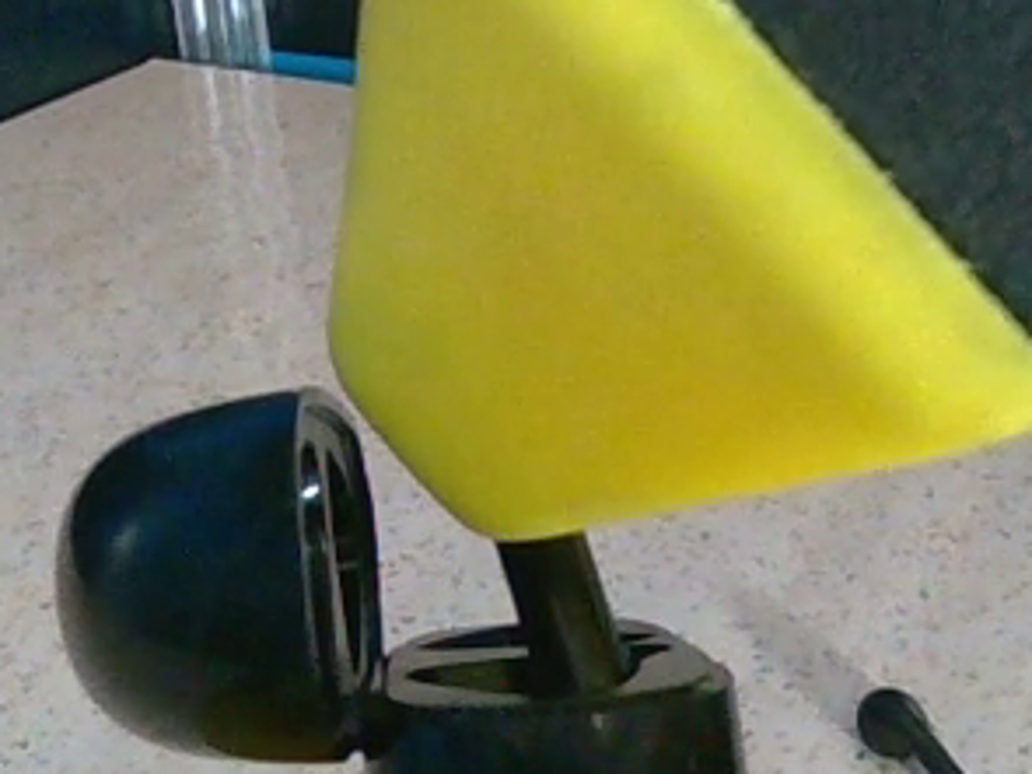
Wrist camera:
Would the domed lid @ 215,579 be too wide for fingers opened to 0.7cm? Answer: yes
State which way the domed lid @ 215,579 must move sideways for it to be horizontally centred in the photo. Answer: right
